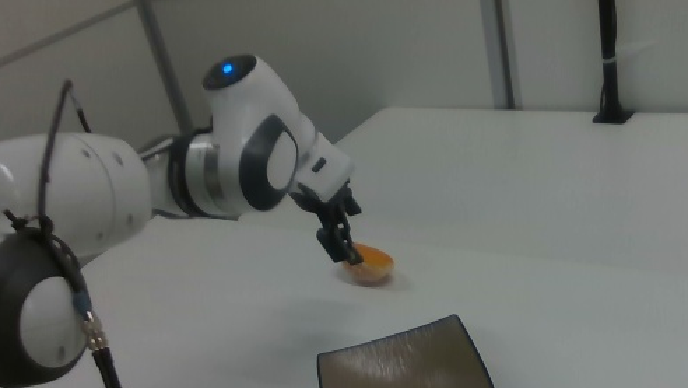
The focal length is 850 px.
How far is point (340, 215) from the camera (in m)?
1.173
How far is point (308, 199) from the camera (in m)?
1.123
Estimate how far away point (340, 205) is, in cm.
116.9
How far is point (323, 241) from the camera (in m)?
1.147
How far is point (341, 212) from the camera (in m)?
1.171
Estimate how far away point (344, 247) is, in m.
1.159
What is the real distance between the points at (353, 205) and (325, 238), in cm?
13.4
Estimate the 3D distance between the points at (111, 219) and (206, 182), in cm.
22.6
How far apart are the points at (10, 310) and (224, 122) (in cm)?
41.9
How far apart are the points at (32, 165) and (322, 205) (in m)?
0.479
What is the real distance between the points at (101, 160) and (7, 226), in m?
0.113
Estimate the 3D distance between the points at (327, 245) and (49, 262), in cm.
53.7
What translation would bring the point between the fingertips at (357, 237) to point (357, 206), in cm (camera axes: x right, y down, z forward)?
-0.1, -4.7, 1.0
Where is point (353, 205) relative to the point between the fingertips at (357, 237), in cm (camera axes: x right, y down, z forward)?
-0.7, -4.8, 0.7
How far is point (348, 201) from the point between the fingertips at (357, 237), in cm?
5.5
